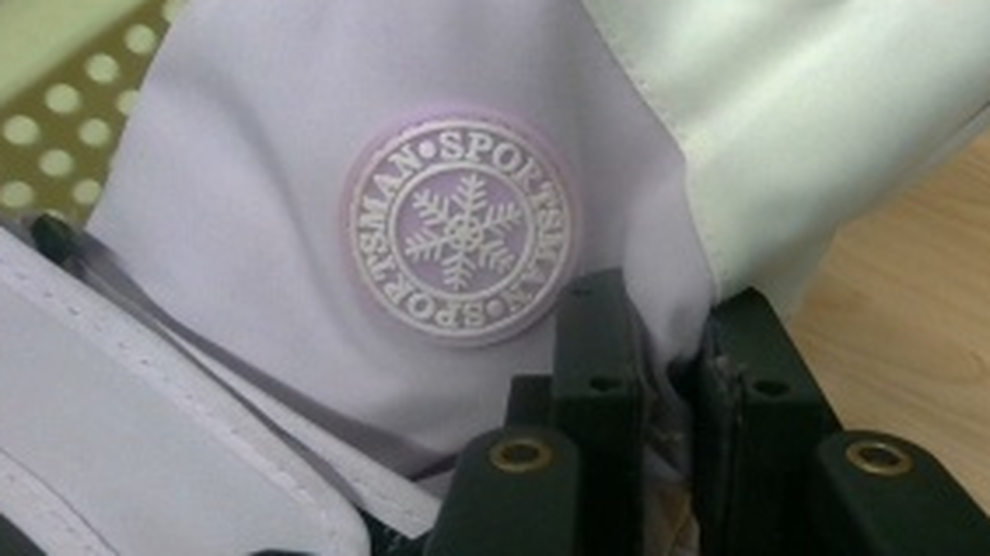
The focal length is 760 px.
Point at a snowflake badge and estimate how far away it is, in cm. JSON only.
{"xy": [460, 197], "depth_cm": 9.1}
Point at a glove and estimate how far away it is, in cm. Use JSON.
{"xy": [439, 26], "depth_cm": 8.7}
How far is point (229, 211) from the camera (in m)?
0.093
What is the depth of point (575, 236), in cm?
9.5
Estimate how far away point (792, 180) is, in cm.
9.2
